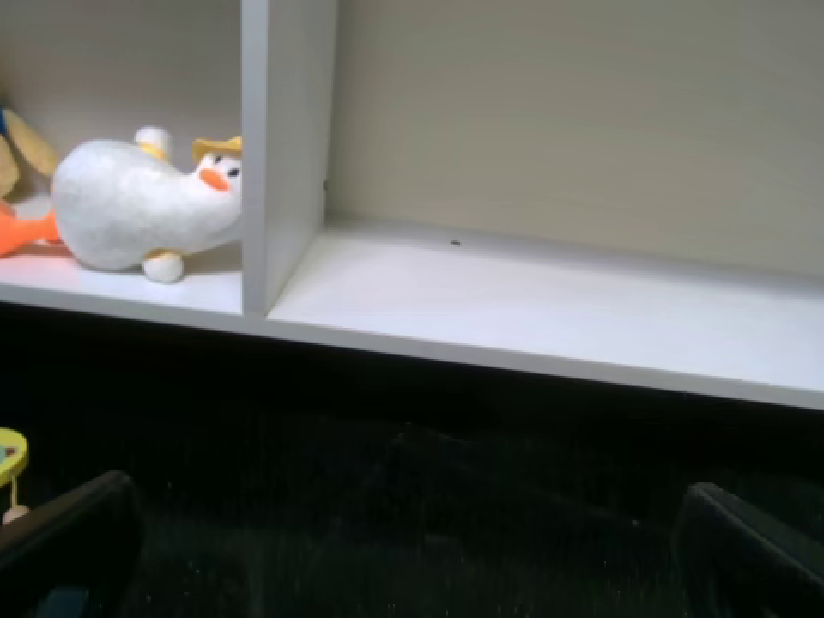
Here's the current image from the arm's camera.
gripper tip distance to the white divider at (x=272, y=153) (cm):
23.2
